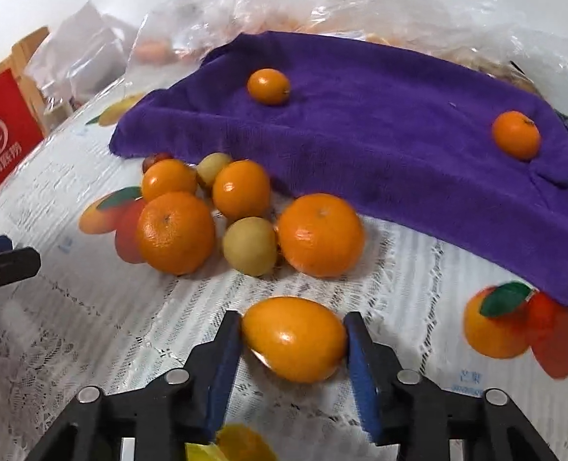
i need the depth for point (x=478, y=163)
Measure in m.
approximately 0.18 m

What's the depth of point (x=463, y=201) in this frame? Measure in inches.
approximately 5 in

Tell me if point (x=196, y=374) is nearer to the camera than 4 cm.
no

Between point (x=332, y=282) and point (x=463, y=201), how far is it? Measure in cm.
approximately 8 cm

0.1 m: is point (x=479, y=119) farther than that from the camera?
yes

